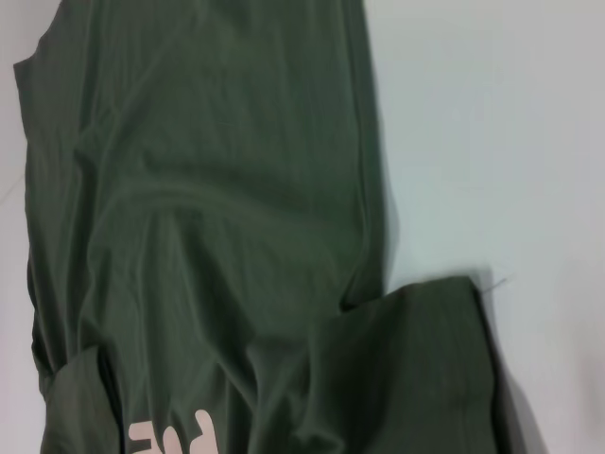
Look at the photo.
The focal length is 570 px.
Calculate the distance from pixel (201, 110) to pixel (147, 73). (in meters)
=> 0.093 metres
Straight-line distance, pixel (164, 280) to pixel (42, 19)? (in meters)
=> 0.458 metres
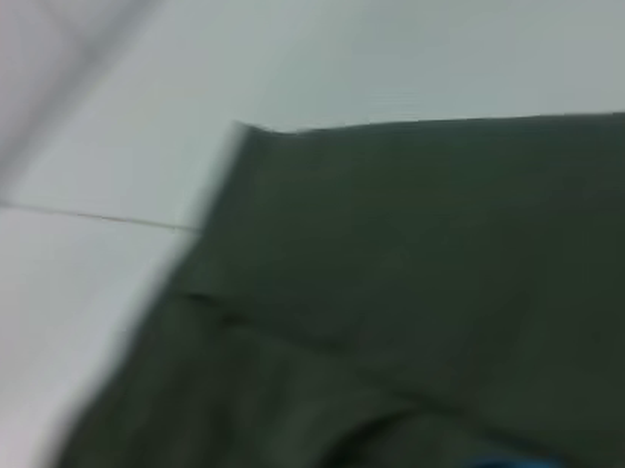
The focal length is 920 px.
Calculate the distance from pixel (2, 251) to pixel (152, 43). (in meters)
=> 0.264 metres
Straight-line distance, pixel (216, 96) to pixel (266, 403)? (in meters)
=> 0.355 metres
